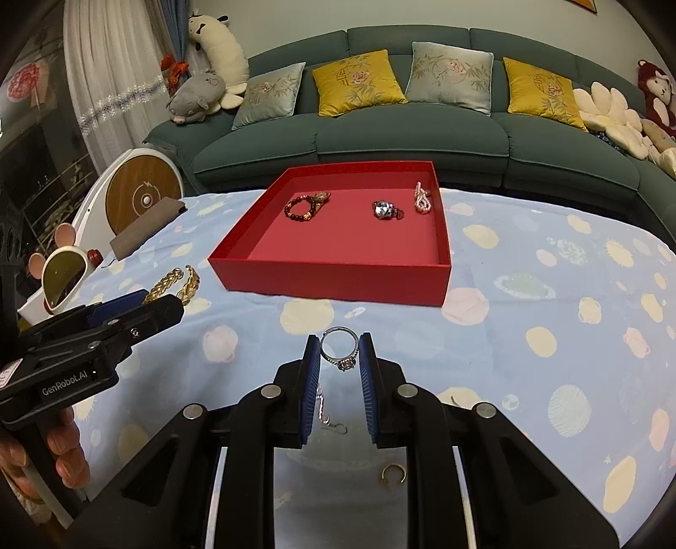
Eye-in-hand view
Which is closer to where the photo was taken from, point (462,347) or point (286,65)? -> point (462,347)
Is point (266,206) at a shallower depth than point (379,276)? Return a boolean. -> false
Along the optical axis, what's the offset from point (364,96) to point (263,121)? A rough figure will do. Spell it out. -> seventeen centimetres
how far away is point (213,232) from the camera in this shot
A rough figure will do. Spell it out. -> forty centimetres
